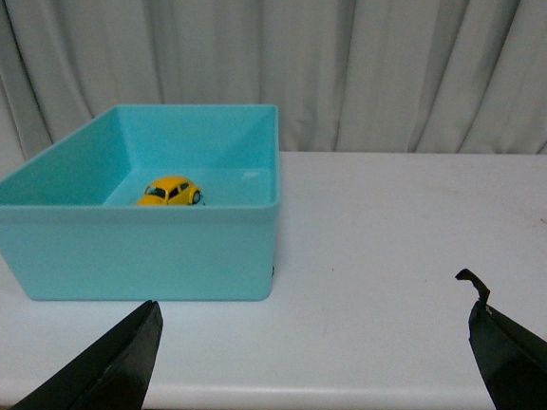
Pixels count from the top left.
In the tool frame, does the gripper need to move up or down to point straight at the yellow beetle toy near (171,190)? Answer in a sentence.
For pointing at the yellow beetle toy near (171,190), the required vertical shift in the tool frame is down.
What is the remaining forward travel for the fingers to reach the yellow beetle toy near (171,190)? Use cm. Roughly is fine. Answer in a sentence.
Moving straight along its axis, the tool tip reaches the level of the yellow beetle toy near (171,190) after 37 centimetres.
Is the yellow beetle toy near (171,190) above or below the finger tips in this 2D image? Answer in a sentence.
In the 2D image, the yellow beetle toy near (171,190) is above the finger tips.
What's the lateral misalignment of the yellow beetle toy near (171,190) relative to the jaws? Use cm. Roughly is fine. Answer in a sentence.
To be in line with the yellow beetle toy near (171,190), the fingertips should slide 14 centimetres to the left.
